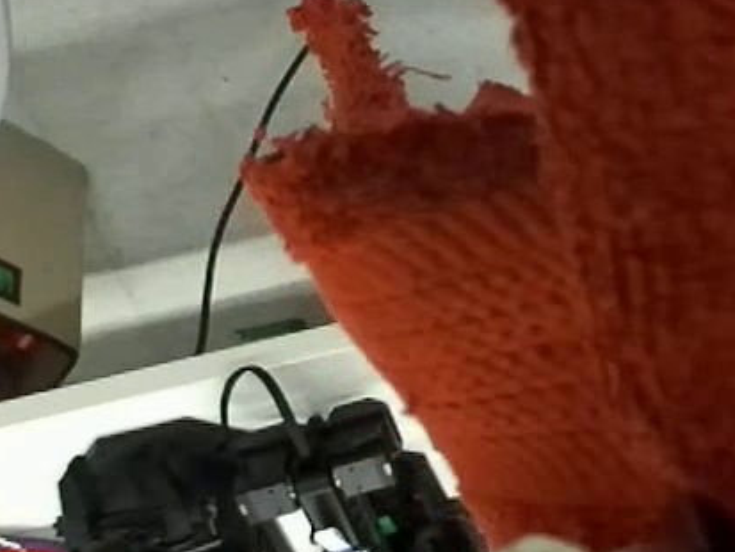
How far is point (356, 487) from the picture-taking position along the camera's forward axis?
789 millimetres

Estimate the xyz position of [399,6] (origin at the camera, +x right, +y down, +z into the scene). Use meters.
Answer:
(0.037, -0.275, 1.374)

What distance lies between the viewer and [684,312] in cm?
13.6

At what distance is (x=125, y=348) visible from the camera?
1692 millimetres

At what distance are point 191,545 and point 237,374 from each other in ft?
0.352

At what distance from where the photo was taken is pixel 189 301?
64.92 inches

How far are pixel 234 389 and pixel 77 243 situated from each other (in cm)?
64.7

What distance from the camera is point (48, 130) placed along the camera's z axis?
1456 mm

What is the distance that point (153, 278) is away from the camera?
161.4 cm

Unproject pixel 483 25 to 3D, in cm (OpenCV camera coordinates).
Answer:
(12.5, -26.2, 139.6)

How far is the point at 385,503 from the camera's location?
0.789m

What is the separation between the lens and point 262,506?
80.7cm

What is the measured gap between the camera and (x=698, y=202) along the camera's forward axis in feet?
0.445

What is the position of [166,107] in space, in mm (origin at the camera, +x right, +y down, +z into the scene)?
(-208, -175, 1443)
